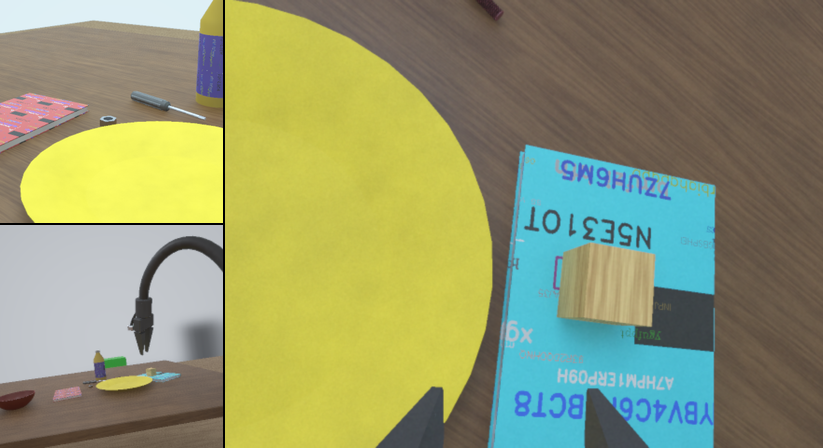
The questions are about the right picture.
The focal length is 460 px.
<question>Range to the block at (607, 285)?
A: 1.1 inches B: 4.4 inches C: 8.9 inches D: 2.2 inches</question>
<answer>C</answer>
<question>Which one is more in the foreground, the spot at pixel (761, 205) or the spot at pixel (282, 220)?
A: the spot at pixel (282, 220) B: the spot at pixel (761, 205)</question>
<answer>A</answer>
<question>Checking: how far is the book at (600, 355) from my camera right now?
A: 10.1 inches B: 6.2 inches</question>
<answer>A</answer>
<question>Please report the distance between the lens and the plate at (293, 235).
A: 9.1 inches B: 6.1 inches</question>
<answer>A</answer>
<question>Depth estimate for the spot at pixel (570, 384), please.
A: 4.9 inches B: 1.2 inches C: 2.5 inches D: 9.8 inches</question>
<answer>D</answer>
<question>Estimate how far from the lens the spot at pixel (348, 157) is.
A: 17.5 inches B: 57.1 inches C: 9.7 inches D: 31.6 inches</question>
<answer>C</answer>
